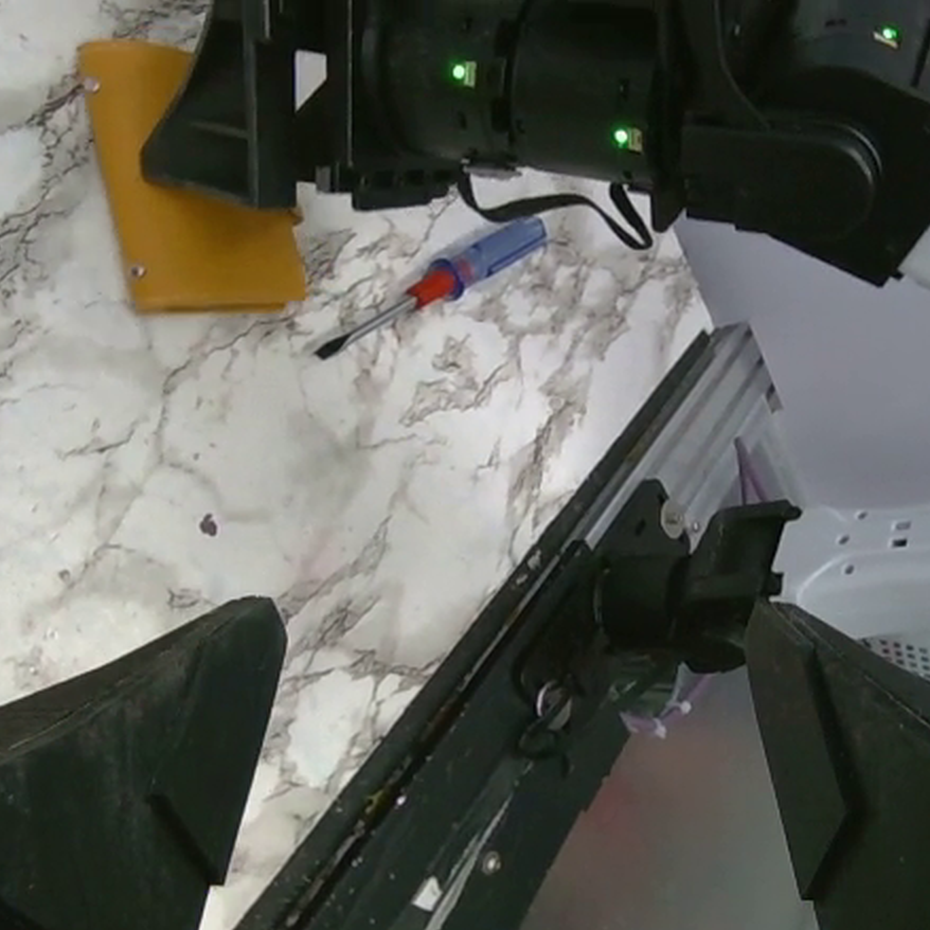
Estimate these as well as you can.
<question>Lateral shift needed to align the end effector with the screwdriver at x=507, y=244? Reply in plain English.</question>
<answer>From here, 1.7 cm to the left.</answer>
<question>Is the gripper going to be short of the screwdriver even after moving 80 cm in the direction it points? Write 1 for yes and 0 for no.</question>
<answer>0</answer>
